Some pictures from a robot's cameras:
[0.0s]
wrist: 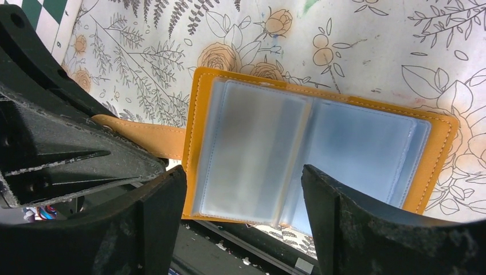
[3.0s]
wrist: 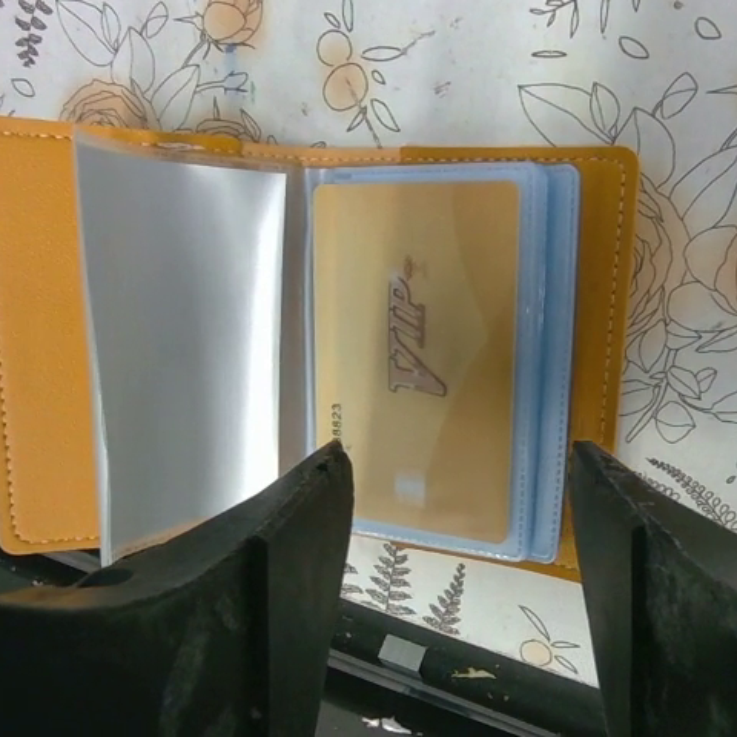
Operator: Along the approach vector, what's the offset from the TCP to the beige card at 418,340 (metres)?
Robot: 0.026 m in the pointing direction.
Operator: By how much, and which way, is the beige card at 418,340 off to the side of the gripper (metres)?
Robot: Looks like 0.010 m to the left.
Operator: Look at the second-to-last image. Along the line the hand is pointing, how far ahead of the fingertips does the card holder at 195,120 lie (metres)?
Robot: It's 0.025 m.
